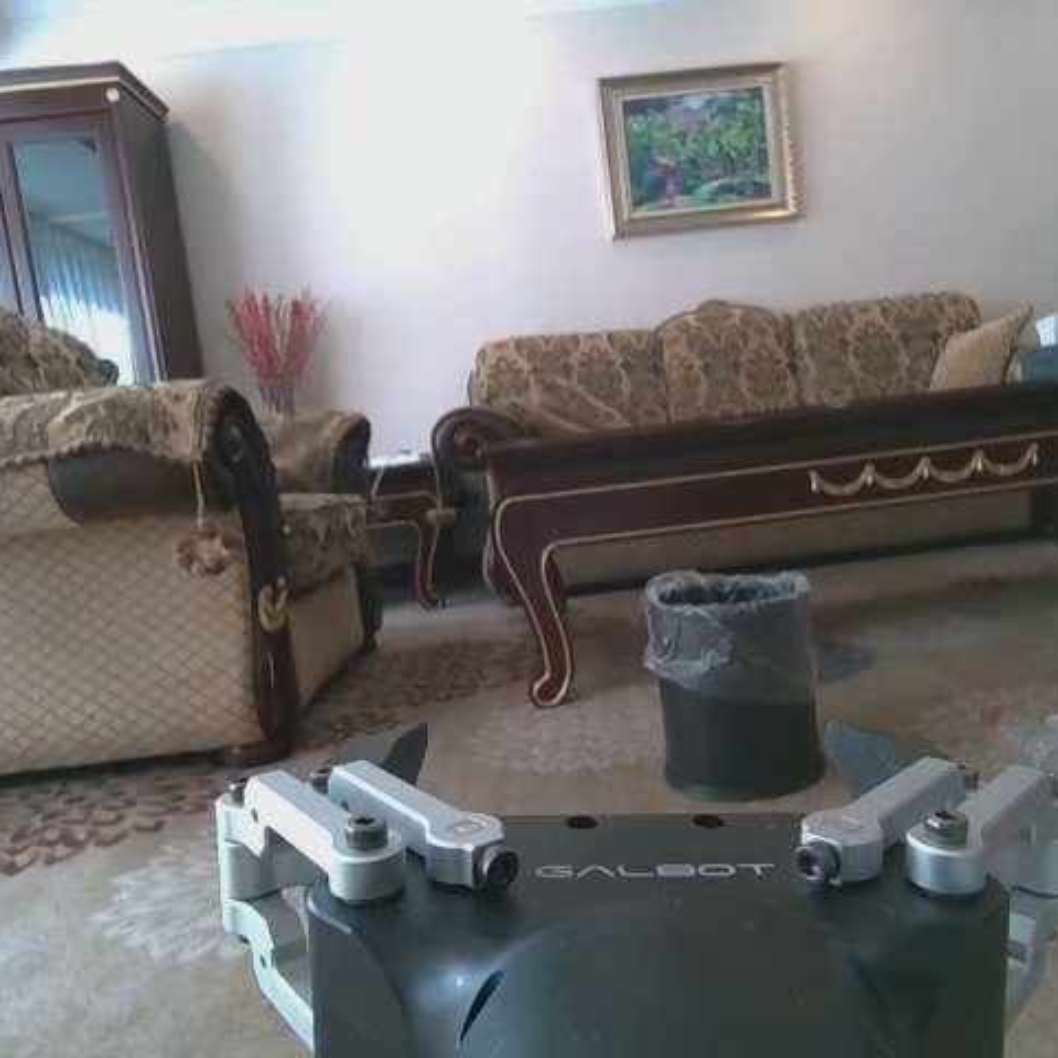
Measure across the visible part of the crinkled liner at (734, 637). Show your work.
Physical span ≈ 21.7 cm
Edges: (649, 636), (812, 639)
Span in the image = √((812 − 649)² + (639 − 636)²) = 163 px
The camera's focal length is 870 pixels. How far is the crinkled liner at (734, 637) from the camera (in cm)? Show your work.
Distance = focal length × physical span / span in the image = 870 × 21.7 / 163 = 115.8 cm
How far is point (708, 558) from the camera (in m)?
2.82
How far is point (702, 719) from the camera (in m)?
1.15
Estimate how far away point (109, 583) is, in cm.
143.7
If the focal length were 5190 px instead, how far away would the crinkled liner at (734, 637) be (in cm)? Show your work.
Distance = focal length × physical span / span in the image = 5190 × 21.7 / 163 = 690.9 cm
